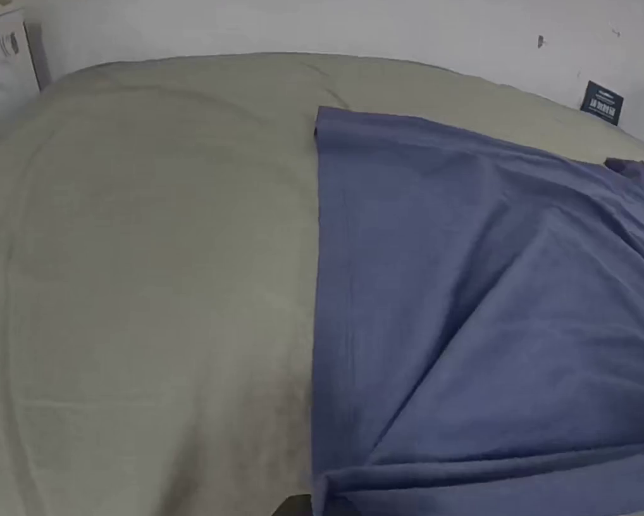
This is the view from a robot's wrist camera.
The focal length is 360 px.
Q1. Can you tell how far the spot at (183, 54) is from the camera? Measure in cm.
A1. 98.1

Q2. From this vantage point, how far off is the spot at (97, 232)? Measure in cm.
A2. 25.2

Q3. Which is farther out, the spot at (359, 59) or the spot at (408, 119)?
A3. spot at (359, 59)

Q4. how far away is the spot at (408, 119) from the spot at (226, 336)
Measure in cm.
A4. 33.0

